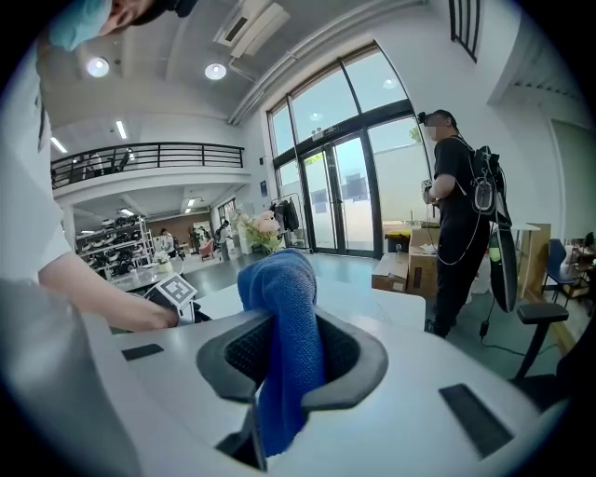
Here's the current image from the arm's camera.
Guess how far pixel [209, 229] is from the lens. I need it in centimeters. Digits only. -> 604.0
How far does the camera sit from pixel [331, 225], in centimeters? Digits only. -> 297.1
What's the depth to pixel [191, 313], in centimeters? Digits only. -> 21.6
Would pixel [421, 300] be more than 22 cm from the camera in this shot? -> yes
